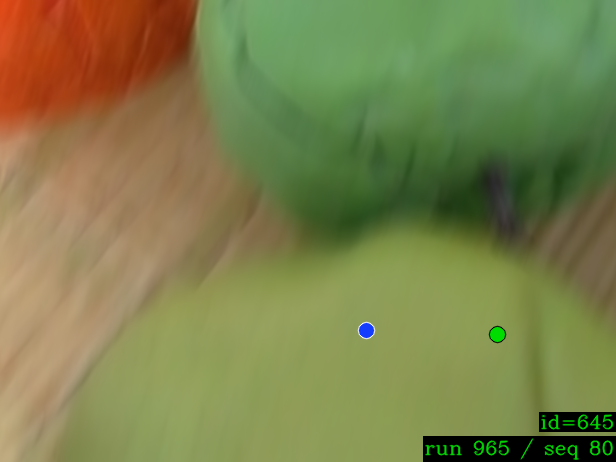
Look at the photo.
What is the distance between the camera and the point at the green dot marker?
7.9cm or so.
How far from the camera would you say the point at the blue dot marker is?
Its depth is about 8.0cm.
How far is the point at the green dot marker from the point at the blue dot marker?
Close to 1.2cm.
